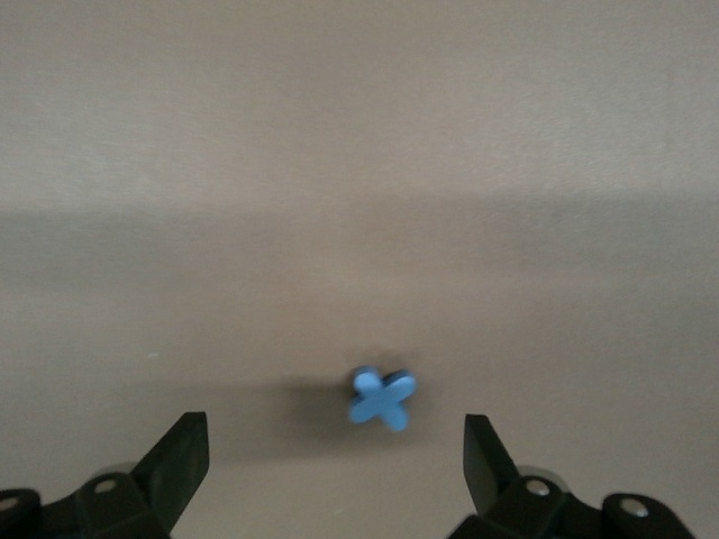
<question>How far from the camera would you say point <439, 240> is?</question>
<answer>about 6.8 inches</answer>
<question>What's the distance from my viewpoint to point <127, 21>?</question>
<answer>about 6.2 inches</answer>
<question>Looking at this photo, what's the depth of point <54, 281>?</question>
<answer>about 6.8 inches</answer>
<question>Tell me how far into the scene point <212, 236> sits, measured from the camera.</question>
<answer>about 6.7 inches</answer>
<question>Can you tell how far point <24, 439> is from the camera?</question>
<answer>about 7.2 inches</answer>
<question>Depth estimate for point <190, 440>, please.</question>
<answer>about 5.3 inches</answer>
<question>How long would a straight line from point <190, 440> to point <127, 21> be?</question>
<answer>about 5.9 inches</answer>
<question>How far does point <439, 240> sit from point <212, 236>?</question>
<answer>about 3.5 inches</answer>
